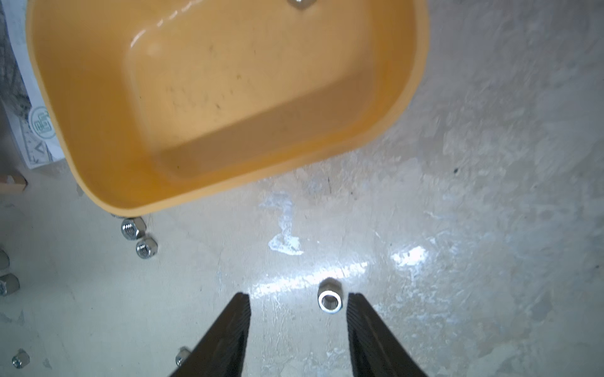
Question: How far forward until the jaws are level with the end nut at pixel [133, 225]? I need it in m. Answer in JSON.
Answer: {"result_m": 0.127}

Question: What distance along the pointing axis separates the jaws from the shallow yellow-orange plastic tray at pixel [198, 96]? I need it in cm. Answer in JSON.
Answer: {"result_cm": 14.7}

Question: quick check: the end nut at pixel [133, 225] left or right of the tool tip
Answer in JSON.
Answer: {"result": "left"}

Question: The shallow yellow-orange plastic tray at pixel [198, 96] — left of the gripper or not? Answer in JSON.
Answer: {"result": true}

